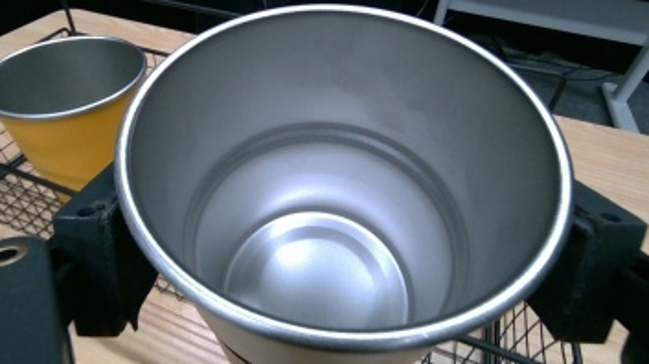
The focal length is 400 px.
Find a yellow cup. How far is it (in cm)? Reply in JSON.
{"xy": [56, 91], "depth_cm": 25.3}
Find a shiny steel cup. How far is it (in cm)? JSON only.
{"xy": [342, 168], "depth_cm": 11.1}
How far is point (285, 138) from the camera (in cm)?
10.5
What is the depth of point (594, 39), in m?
1.75
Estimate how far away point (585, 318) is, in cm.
6.8
